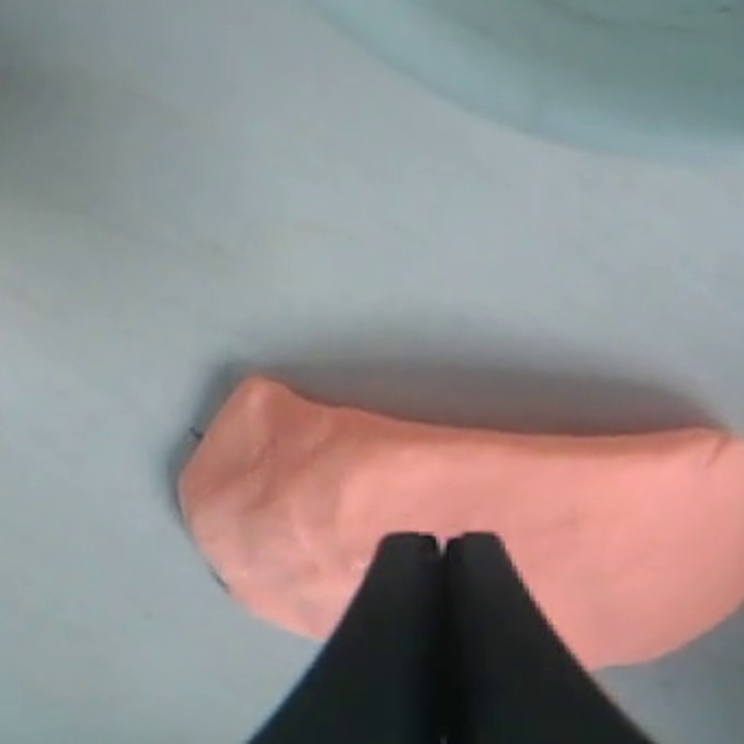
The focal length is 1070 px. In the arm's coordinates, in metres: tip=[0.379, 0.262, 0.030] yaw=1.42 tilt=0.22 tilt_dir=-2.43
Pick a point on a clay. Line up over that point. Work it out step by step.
Clay: pixel (608, 497)
Going straight down, the gripper lands at: (484, 488)
Error right in the picture ≈ 0.018 m
Error up in the picture ≈ 0.000 m
Picture right, in the arm's axes = (cos(yaw), sin(yaw)) = (cos(1.42), sin(1.42)) = (0.150, 0.989)
Picture up, in the arm's axes = (-sin(yaw), cos(yaw)) = (-0.989, 0.150)
Move = error right × picture right + error up × picture up = 0.018 × (0.150, 0.989) + 0.000 × (-0.989, 0.150) = (0.003, 0.018) m
New position = tip + move = (0.379, 0.262) + (0.003, 0.018) = (0.382, 0.280) m
Length of the move = √(0.003² + 0.018²) = 0.018 m
Lined up before moving (within 0.02 m)? 0.018 < 0.02, so yes
